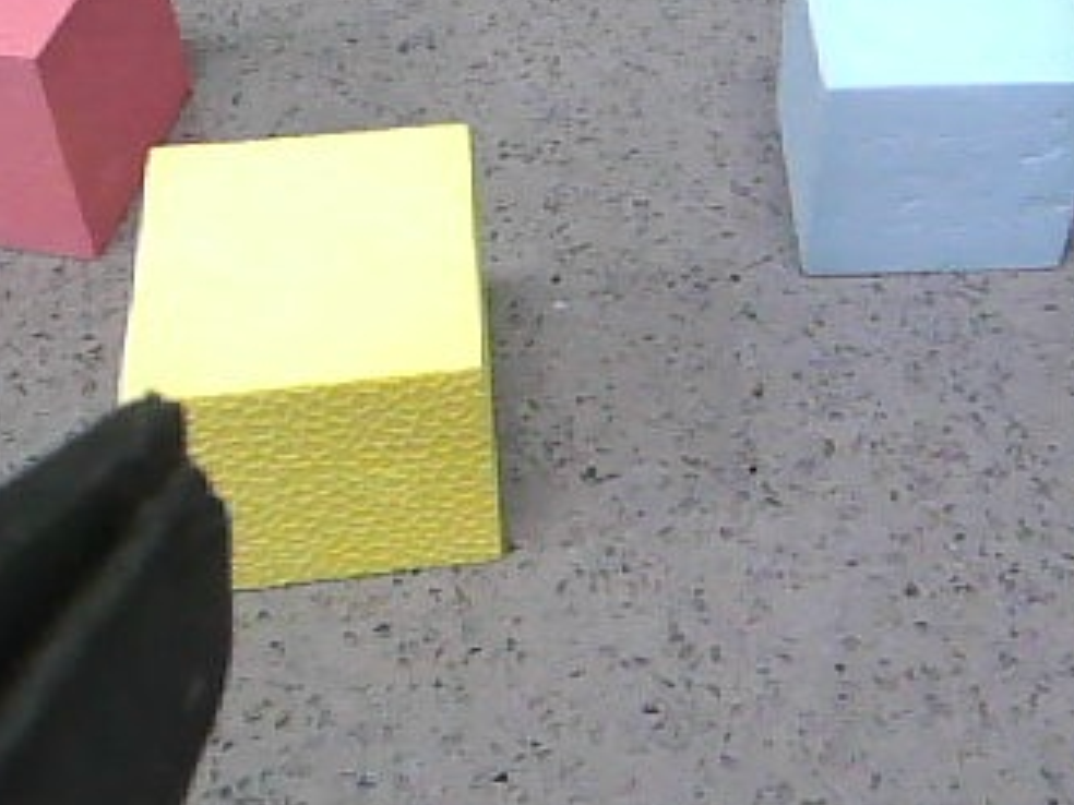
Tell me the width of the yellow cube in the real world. About 6 cm.
